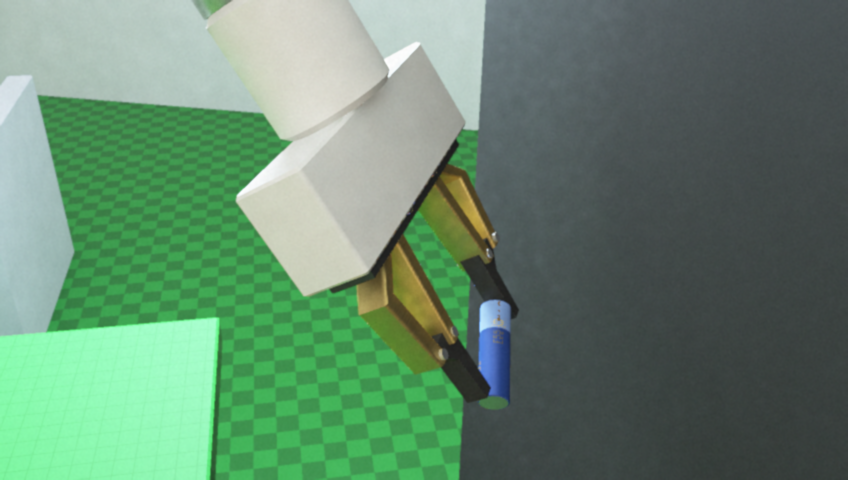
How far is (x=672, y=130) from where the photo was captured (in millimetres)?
327

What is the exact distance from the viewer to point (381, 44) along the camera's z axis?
2.906 meters

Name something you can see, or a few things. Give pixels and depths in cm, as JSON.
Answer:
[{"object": "battery", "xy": [495, 352], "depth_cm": 37.3}]

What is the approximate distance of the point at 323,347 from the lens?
1929 mm

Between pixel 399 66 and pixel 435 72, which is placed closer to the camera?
pixel 399 66

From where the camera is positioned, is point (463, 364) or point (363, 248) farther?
point (463, 364)

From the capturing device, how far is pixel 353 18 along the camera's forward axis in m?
0.318

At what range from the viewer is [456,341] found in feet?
1.133

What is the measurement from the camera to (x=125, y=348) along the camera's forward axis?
0.654 metres

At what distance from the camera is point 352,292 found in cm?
212.2

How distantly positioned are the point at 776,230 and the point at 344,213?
14.3 centimetres

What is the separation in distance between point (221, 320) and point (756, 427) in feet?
6.025

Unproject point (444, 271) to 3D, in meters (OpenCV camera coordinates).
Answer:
(0.055, 0.084, 2.213)

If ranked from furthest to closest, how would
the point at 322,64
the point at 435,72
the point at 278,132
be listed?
the point at 435,72 → the point at 278,132 → the point at 322,64

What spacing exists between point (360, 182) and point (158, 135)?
2799 mm

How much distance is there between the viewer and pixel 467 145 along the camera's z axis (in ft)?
9.514

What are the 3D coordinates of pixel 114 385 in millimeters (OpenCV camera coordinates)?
(-231, 109, 617)

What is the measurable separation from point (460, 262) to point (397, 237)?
7.4 cm
